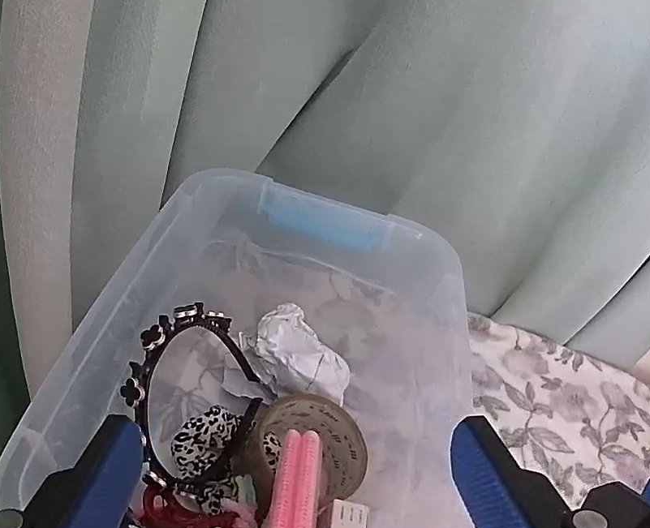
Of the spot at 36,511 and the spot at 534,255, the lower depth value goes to the spot at 36,511.
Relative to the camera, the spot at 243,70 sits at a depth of 28 cm.
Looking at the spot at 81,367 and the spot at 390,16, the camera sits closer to the spot at 81,367.
